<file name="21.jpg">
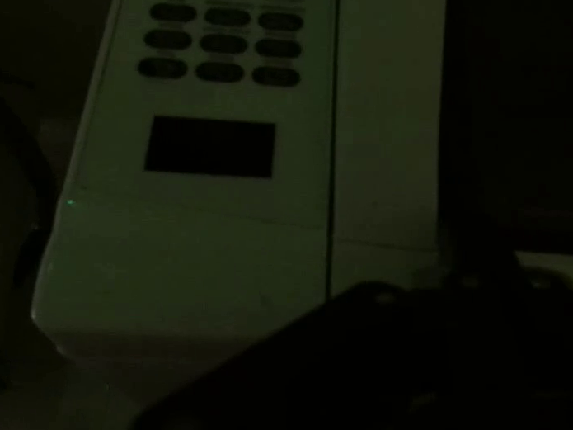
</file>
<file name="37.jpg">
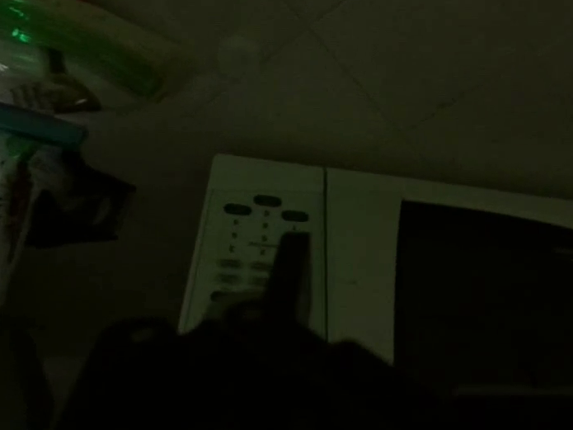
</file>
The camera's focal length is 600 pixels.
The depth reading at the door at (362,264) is 0.40 meters.
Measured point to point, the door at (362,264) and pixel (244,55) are 0.16 meters apart.
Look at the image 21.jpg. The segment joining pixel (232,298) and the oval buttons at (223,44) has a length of 0.09 meters.
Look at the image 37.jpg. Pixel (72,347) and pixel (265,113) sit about 0.36 meters from each other.
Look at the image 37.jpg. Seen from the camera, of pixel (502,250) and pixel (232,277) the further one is pixel (502,250).
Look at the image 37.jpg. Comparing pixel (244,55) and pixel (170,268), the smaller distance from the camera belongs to pixel (244,55).
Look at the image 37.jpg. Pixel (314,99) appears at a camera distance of 0.43 meters.
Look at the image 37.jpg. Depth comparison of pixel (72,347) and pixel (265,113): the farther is pixel (72,347).
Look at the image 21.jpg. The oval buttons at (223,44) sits 0.20 meters from the camera.
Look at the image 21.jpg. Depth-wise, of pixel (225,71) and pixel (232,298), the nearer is pixel (232,298).
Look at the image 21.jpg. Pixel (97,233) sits 0.17 meters from the camera.
